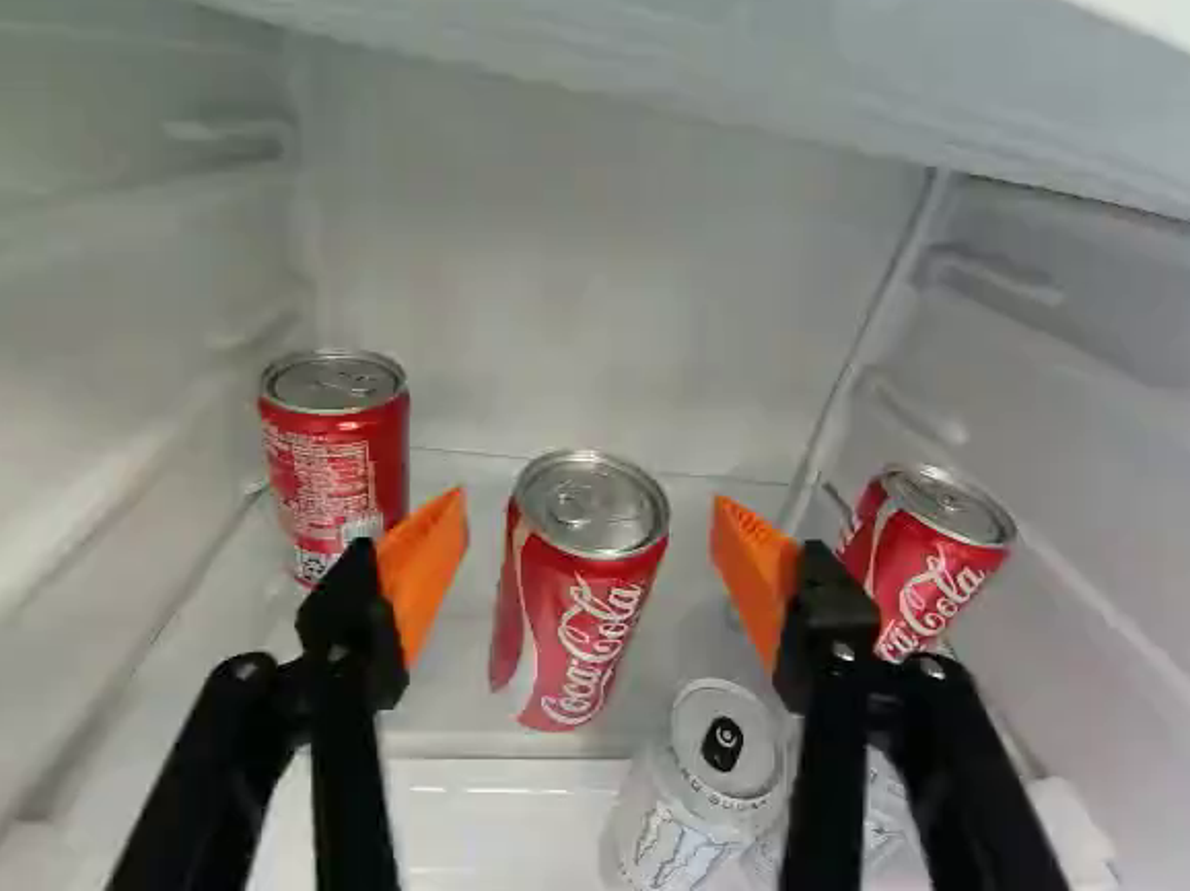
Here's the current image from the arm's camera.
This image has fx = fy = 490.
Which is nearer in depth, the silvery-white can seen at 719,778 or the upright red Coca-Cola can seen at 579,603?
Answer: The upright red Coca-Cola can
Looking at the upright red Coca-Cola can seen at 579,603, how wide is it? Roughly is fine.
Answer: 5 cm
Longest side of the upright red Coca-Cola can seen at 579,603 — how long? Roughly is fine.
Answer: 11 cm
